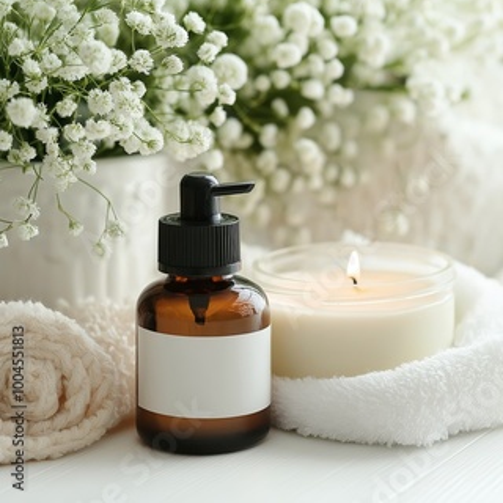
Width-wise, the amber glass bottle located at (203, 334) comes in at 6.2 centimeters.
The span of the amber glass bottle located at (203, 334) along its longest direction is 13.1 centimeters.
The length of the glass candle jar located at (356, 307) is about 9.0 centimeters.
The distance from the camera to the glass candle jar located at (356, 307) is 92.0 centimeters.
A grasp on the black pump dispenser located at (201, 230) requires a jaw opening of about 3.9 centimeters.
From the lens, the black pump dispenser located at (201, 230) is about 86.6 centimeters away.
